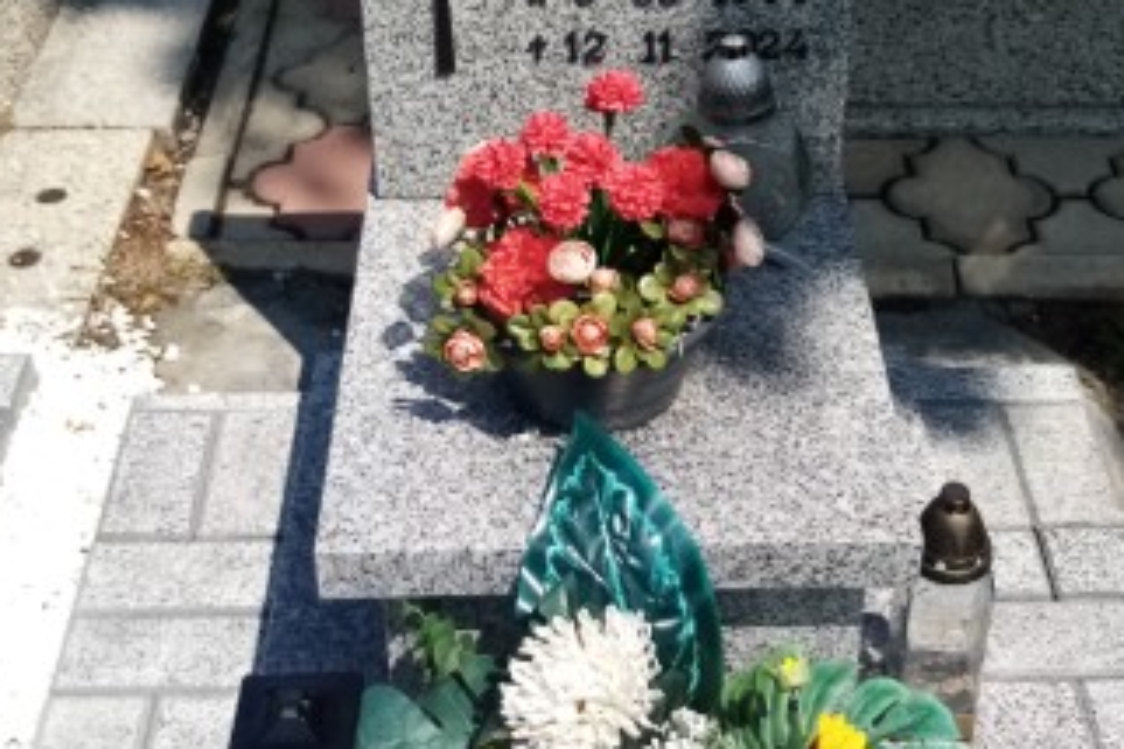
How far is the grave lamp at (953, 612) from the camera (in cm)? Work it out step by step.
Edge pixels: (950, 481), (968, 742)
Real span ≈ 24.3 cm
Apparent span = √((968 - 950)² + (742 - 481)²) = 262 px
Focal length ≈ 1680 px
Depth = focal length × real span / apparent span = 1680 × 24.3 / 262 = 155.8 cm
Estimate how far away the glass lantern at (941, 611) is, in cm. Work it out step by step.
Edge pixels: (947, 482), (969, 741)
Real span ≈ 24.2 cm
Apparent span = √((969 - 947)² + (741 - 482)²) = 260 px
Depth = focal length × real span / apparent span = 1680 × 24.2 / 260 = 156.4 cm
